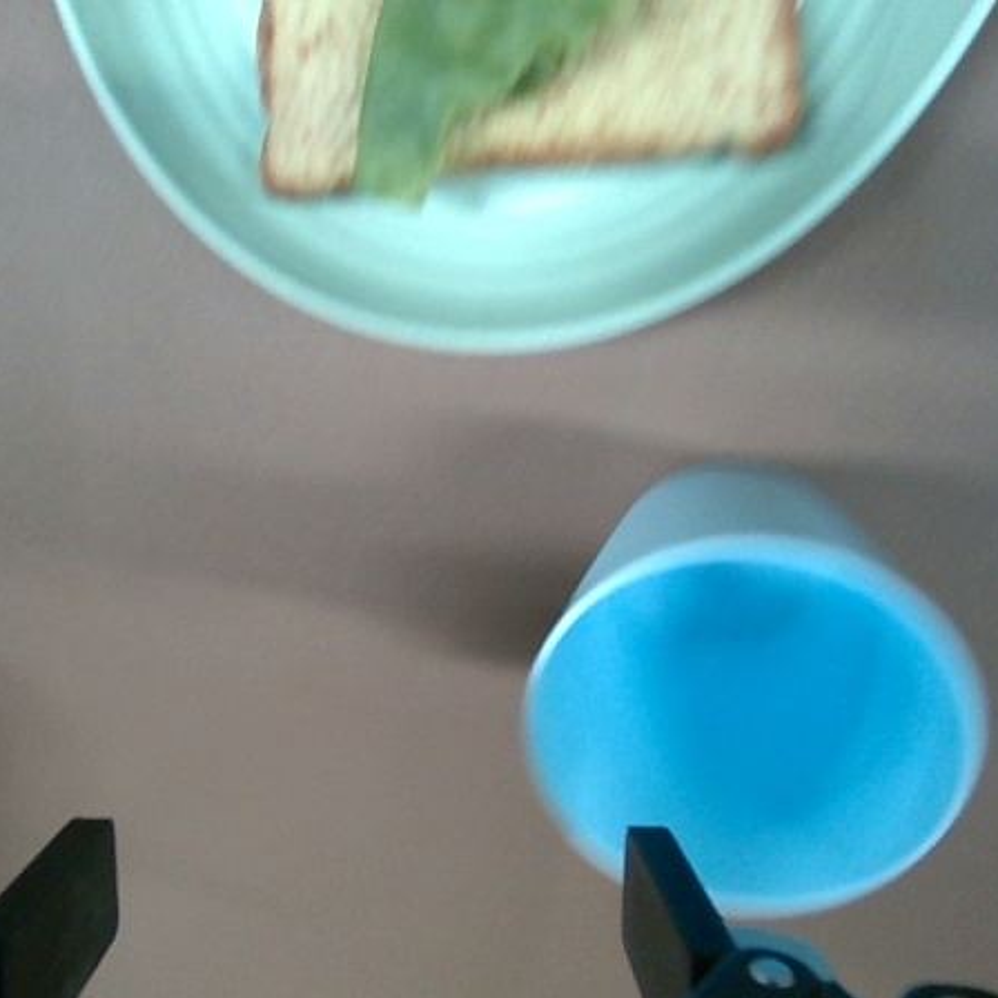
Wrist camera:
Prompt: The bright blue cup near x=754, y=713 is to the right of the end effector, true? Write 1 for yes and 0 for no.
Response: 1

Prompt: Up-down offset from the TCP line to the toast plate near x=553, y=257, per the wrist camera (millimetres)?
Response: 125 mm up

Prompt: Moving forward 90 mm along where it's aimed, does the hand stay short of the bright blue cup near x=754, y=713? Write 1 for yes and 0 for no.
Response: 0

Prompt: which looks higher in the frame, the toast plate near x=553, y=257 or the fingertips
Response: the toast plate near x=553, y=257

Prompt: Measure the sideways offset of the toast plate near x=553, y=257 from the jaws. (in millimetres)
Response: 40 mm right

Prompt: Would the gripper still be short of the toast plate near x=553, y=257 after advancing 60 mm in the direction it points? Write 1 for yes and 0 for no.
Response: 0

